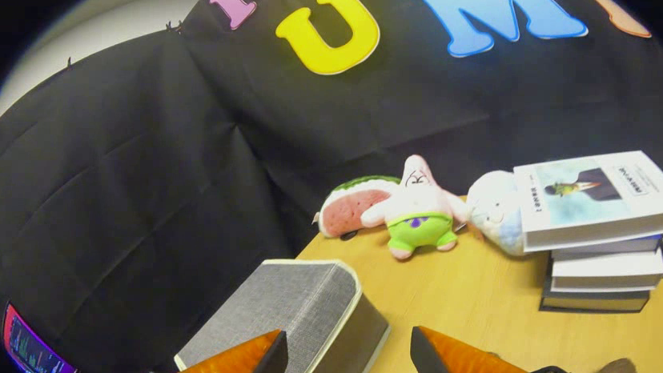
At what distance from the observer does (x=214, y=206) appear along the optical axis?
0.993m

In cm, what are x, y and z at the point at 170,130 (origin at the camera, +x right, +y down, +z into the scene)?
(-64.9, -29.0, 90.2)

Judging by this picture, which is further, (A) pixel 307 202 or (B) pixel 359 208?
(A) pixel 307 202

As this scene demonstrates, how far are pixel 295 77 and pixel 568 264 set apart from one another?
0.831 meters

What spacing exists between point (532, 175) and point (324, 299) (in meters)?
0.362

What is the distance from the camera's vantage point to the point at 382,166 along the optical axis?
755mm

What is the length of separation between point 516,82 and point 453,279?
48.3cm

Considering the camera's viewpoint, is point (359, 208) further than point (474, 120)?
Yes

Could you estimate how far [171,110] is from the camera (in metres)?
0.910

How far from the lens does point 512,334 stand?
22.7cm

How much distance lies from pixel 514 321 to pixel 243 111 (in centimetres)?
107.1

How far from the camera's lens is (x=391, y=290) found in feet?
1.438

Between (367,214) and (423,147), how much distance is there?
25.9cm

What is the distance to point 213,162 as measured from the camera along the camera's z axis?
1023mm

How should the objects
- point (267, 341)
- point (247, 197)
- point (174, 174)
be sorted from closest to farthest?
point (267, 341) < point (174, 174) < point (247, 197)

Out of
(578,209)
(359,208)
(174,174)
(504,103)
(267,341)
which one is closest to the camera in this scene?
(267,341)

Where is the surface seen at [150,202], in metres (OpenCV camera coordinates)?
(-0.668, 0.033, 0.807)

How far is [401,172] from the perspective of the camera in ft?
2.369

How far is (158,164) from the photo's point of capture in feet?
2.802

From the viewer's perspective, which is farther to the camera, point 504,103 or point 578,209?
point 504,103

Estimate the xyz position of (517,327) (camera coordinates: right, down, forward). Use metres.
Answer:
(0.247, 0.204, 0.233)

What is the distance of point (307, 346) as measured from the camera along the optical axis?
0.231 m

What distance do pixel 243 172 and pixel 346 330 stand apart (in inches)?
37.87
